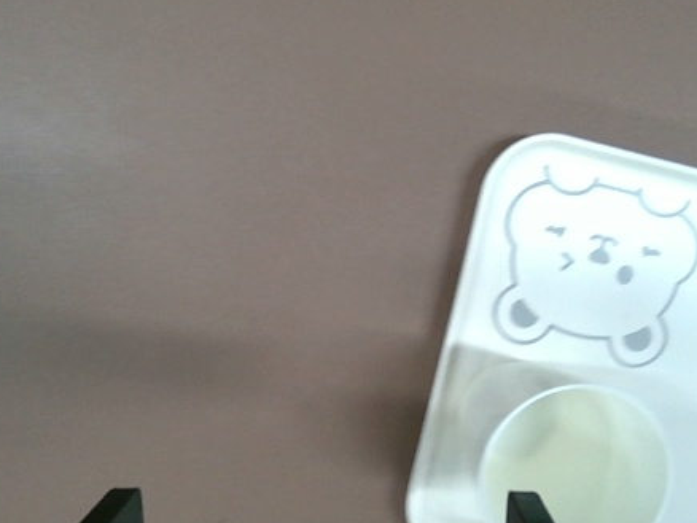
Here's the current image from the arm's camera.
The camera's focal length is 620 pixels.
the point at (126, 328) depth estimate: 30.2cm.
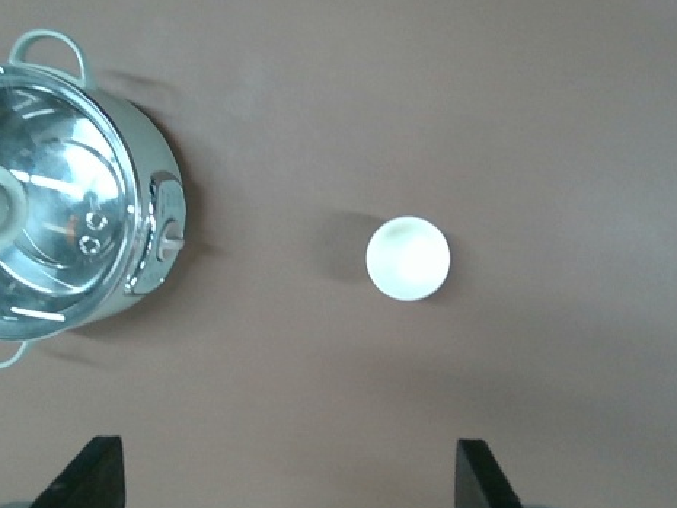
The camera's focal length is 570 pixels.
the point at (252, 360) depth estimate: 62.3cm.
